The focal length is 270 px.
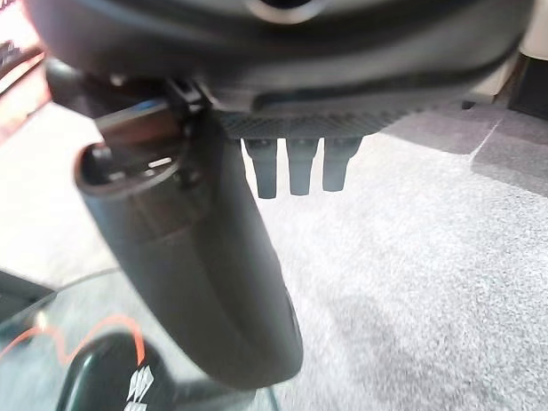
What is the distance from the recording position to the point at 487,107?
0.69 meters

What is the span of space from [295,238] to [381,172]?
29.5 centimetres

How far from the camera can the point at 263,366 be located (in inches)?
2.94

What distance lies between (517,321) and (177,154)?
600mm

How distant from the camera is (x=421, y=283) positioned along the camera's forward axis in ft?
1.73

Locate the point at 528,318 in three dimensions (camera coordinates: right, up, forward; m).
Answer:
(0.417, -0.185, 0.426)

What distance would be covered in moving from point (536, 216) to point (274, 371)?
2.151 ft

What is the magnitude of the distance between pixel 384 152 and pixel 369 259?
0.33 metres

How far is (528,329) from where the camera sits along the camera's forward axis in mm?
418

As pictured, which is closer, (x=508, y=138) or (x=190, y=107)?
(x=190, y=107)

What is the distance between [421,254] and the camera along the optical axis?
557 millimetres

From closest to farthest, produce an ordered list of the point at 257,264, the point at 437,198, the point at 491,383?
the point at 257,264, the point at 491,383, the point at 437,198

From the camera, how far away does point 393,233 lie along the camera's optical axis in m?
0.61

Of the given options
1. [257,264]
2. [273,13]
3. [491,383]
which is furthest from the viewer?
[491,383]

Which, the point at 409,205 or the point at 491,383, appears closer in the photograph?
the point at 491,383

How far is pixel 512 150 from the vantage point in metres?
0.60

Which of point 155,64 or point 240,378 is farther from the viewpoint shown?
point 240,378

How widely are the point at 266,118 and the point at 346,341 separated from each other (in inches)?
22.37

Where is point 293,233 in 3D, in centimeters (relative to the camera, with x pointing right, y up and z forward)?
(5.4, -7.8, 74.2)

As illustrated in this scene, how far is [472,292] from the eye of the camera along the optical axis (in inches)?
18.88

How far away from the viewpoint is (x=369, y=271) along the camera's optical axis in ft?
1.93

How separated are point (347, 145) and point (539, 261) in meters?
0.58

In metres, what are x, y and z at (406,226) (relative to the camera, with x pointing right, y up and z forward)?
(0.301, -0.049, 0.606)
